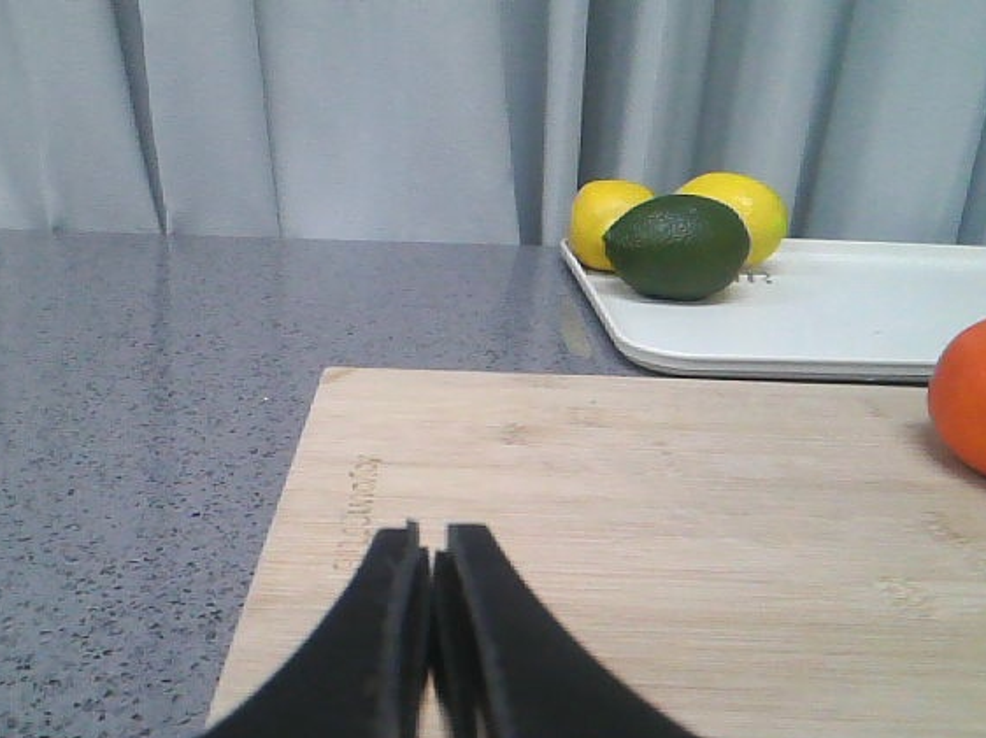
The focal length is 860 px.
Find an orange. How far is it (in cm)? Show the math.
Location: (965, 395)
Opposite edges: (959, 333), (959, 460)
Size in pixels = 460 - 333 = 127 px
Actual size ~ 4.8 cm
Distance from the camera = focal length * actual size / size in pixels = 860 * 4.8 / 127 = 32.5 cm
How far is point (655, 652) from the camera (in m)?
0.215
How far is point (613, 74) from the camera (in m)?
0.675
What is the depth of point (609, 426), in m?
0.336
